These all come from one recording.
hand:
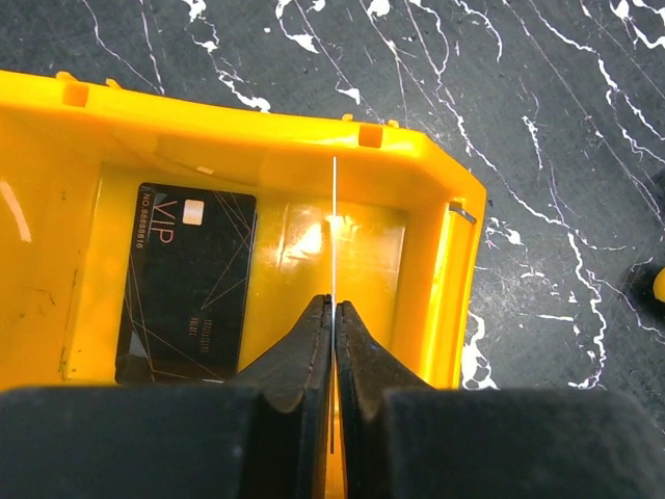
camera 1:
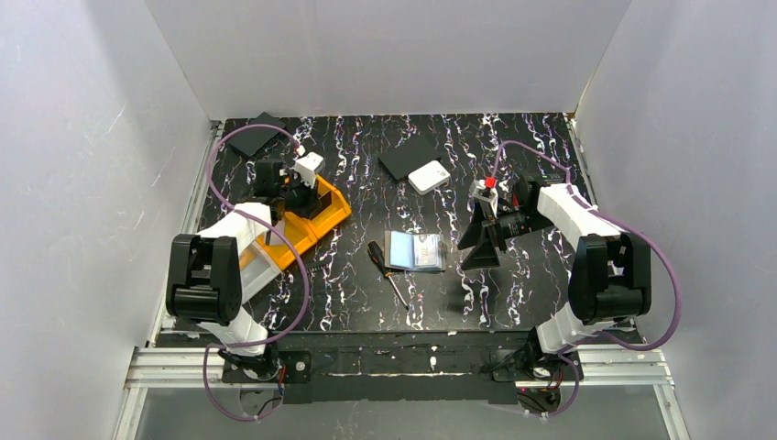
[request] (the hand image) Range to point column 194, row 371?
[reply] about 0.202 metres
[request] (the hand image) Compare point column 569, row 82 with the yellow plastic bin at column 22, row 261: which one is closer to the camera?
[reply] the yellow plastic bin at column 22, row 261
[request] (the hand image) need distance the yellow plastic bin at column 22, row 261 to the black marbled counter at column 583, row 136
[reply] about 0.252 metres
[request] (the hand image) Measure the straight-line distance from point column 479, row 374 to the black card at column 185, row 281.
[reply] about 0.145 metres
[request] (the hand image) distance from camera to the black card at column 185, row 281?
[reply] about 0.204 metres
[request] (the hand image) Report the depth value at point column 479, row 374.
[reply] about 0.214 metres
